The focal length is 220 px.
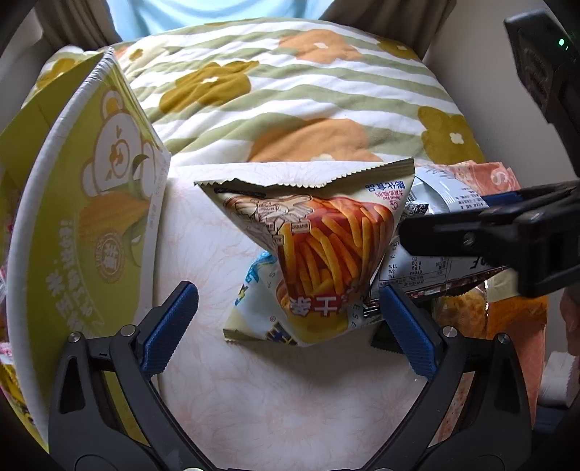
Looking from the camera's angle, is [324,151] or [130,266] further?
[324,151]

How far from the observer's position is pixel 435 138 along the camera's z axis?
0.482 m

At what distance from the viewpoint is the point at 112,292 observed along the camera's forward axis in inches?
3.77

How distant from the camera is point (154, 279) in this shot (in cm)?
15.3

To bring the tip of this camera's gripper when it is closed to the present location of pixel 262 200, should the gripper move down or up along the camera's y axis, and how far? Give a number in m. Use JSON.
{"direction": "up", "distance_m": 0.045}

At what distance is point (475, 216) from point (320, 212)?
0.065 meters

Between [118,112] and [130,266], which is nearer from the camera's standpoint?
[118,112]

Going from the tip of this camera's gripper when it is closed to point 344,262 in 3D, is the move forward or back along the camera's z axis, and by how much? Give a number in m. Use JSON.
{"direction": "back", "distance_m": 0.035}

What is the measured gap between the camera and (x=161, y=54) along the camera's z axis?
1.821ft

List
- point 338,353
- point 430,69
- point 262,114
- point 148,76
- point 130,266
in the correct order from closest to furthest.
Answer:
point 130,266
point 338,353
point 262,114
point 148,76
point 430,69

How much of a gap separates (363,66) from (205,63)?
0.519m

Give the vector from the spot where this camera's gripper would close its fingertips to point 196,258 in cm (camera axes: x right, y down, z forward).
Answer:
(-7.3, -0.7, 3.3)

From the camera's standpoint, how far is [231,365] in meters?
0.137

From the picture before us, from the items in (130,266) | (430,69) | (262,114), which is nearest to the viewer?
(130,266)

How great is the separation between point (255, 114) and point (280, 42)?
432 millimetres

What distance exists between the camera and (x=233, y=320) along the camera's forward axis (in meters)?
0.142

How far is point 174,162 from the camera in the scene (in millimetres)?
388

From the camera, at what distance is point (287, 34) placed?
61.6cm

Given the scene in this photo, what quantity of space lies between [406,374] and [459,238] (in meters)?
0.150

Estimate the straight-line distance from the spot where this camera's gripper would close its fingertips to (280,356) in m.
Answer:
0.064

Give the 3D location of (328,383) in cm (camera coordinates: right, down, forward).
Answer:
(2.9, 12.3, 13.7)

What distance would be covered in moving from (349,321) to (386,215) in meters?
0.057

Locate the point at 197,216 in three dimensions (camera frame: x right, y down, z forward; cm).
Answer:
(-7.8, -0.6, 17.6)

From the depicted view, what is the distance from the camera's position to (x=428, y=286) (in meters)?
0.106

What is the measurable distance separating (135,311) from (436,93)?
0.933m

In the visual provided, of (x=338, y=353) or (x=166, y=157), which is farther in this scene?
(x=166, y=157)

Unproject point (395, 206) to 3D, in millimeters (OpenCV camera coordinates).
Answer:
(52, -8, 103)
